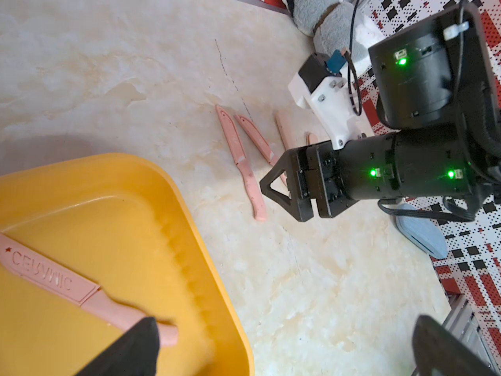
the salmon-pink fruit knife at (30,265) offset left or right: Left by 211mm.
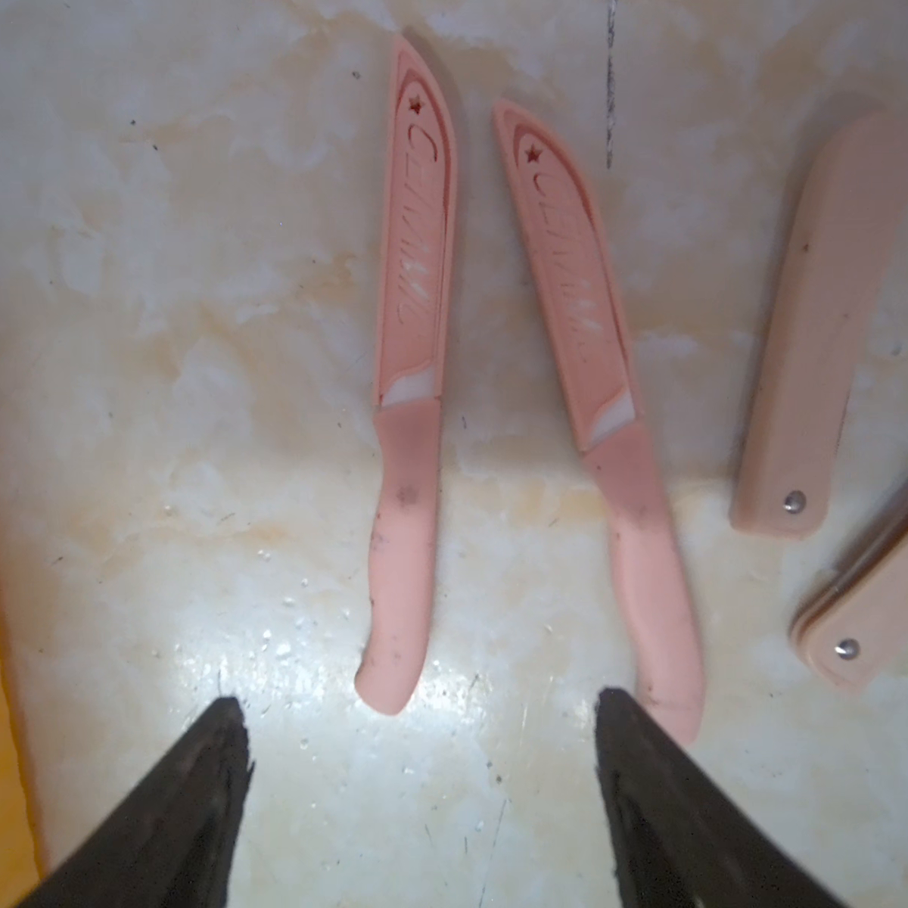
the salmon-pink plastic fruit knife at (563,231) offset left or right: Right by 40mm.
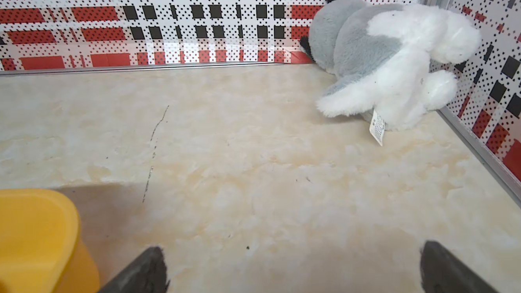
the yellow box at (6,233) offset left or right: Left by 213mm.
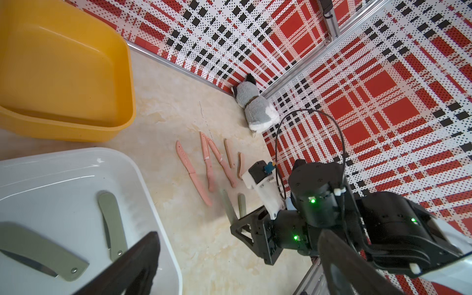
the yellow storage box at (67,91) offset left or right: Left by 303mm.
